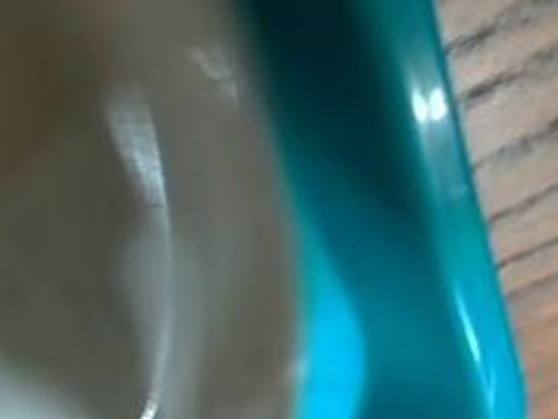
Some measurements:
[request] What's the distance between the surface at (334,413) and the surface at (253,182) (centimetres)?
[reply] 4.3 cm
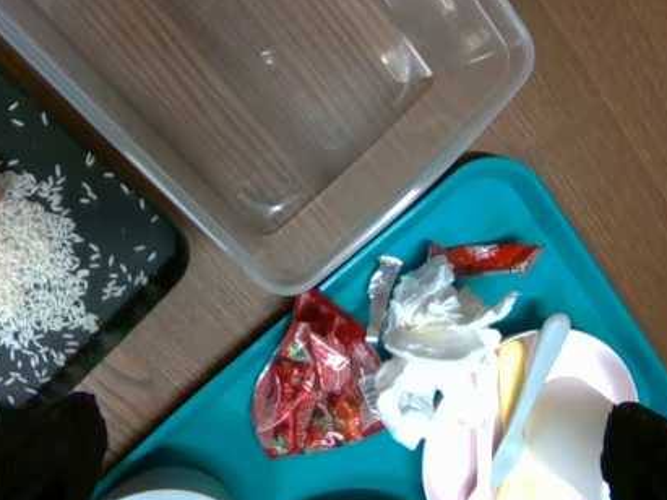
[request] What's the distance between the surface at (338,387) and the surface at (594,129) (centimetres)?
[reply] 26.8 cm
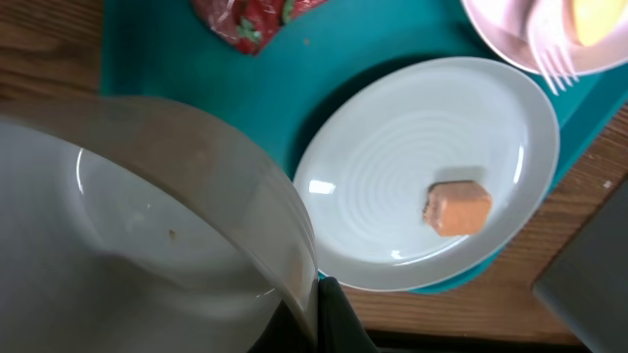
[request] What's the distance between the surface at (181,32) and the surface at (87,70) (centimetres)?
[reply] 5.4 cm
